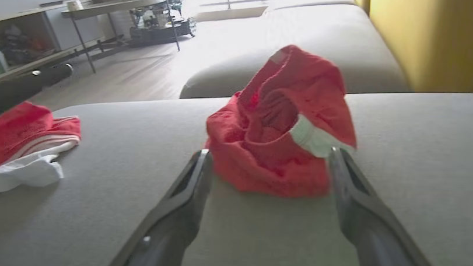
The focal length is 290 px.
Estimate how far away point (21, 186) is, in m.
0.330
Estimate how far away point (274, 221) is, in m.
0.243
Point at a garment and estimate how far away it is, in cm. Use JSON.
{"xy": [281, 122], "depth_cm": 27.8}
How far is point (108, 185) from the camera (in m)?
0.315
